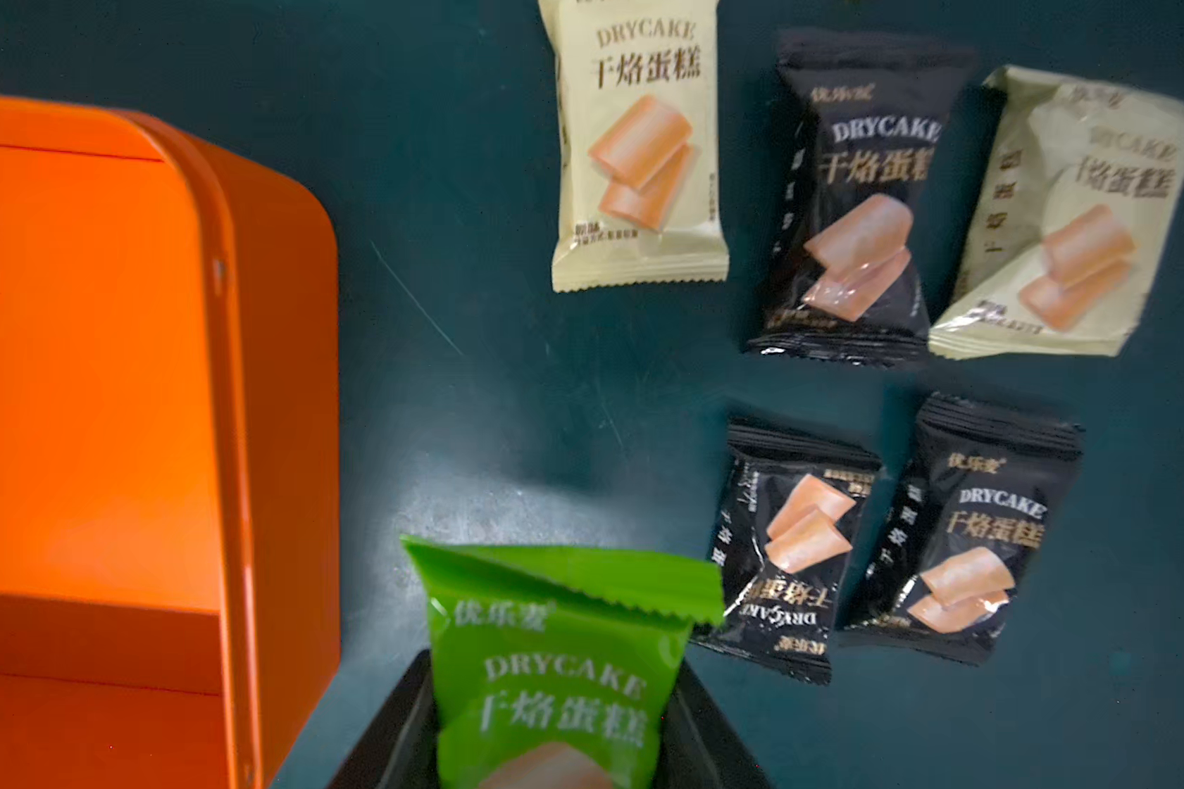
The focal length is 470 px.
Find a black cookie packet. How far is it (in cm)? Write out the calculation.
Pixel: (989, 473)
Edges: (925, 651), (1009, 409)
Apparent size = √((1009 − 925)² + (651 − 409)²) = 256 px
Real size ≈ 8.7 cm
Distance = focal length × real size / apparent size = 470 × 8.7 / 256 = 16.0 cm
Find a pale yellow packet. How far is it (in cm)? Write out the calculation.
Pixel: (632, 48)
Edges: (561, 145), (717, 138)
Apparent size = √((717 − 561)² + (145 − 138)²) = 156 px
Real size ≈ 4.5 cm
Distance = focal length × real size / apparent size = 470 × 4.5 / 156 = 13.6 cm
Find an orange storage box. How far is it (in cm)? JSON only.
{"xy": [93, 406], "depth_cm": 16.9}
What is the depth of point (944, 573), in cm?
16.1
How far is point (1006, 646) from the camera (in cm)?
18.4
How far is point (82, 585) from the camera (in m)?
0.181
